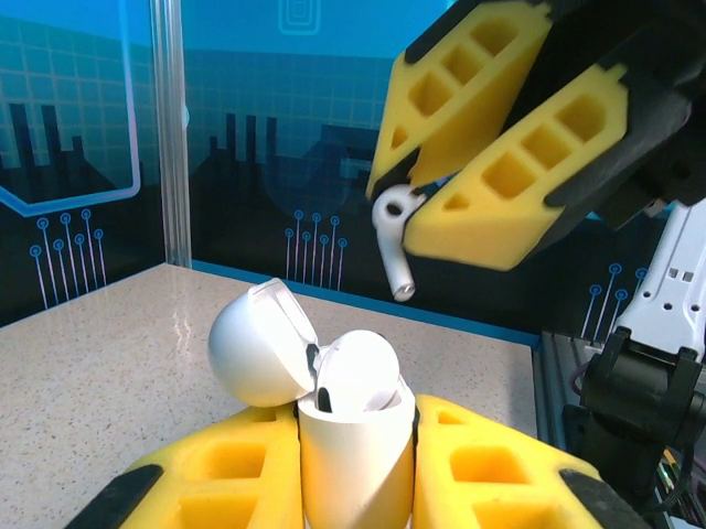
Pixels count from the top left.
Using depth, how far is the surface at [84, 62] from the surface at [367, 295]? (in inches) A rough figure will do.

24 in.

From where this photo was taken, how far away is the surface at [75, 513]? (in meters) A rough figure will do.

0.34 m.

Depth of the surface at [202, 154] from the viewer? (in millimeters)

841 mm.

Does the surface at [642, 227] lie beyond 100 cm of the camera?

No.

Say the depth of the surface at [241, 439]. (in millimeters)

69 mm.

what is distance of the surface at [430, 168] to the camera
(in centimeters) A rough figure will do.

13 cm.

